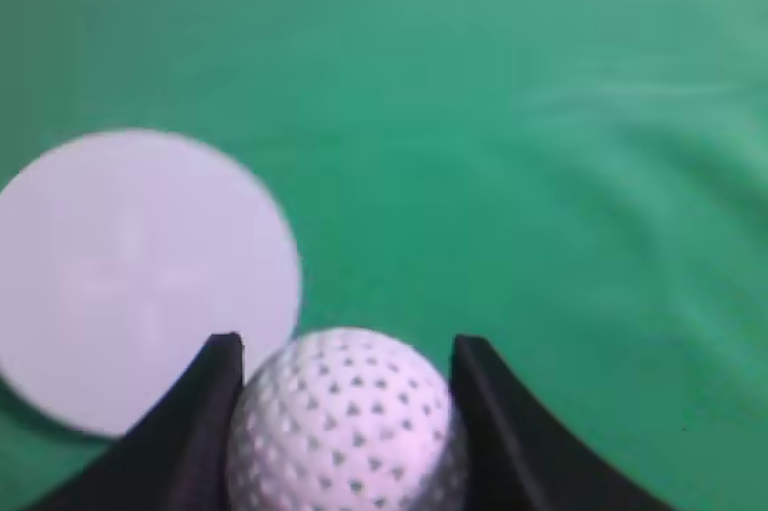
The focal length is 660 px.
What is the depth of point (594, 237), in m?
0.257
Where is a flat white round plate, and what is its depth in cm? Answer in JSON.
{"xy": [131, 274], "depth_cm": 25.9}
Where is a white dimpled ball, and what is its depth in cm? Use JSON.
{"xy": [348, 447], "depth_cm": 9.4}
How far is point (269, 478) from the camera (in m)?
0.095
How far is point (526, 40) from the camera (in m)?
0.264
